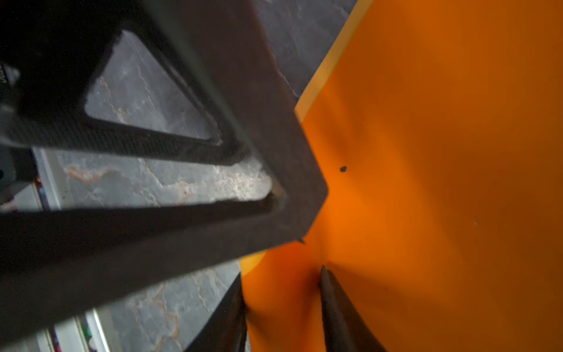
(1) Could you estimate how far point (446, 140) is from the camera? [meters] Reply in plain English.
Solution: The distance between the lens and point (446, 140) is 0.085 m.
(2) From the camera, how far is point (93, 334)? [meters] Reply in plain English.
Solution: From the viewpoint of this photo, point (93, 334) is 0.130 m away.
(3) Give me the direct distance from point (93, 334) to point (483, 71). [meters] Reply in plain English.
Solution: The distance from point (93, 334) to point (483, 71) is 0.256 m.
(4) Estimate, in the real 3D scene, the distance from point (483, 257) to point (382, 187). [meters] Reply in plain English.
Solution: distance from point (483, 257) to point (382, 187) is roughly 0.047 m
